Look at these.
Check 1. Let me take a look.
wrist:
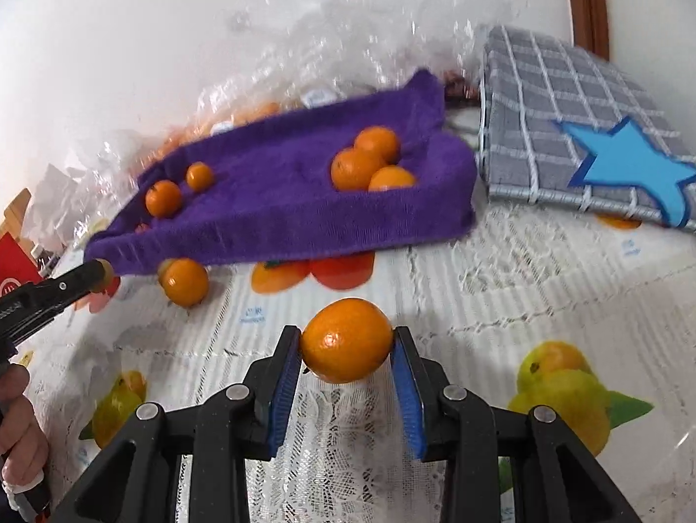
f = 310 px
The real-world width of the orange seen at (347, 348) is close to 3.4cm.
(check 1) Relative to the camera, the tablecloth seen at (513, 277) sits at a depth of 14.9cm.
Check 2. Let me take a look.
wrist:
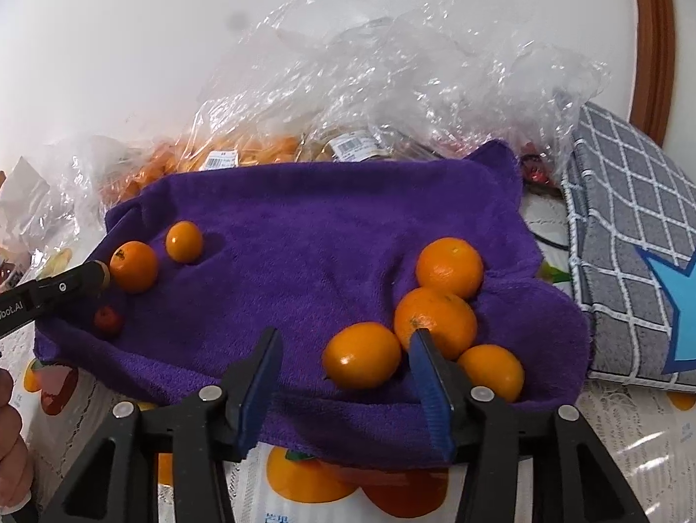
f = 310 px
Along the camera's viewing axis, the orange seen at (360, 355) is 12.9cm out.
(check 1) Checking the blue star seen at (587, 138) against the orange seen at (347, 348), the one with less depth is the orange.
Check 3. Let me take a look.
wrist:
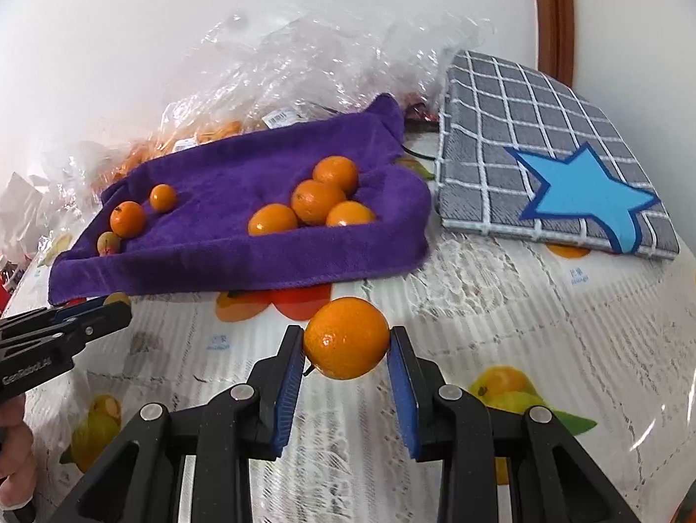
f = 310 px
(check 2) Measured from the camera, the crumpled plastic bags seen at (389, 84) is 28.6cm away.
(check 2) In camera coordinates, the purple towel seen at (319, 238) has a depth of 23.4cm.
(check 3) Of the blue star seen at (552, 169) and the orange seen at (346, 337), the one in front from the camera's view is the orange.
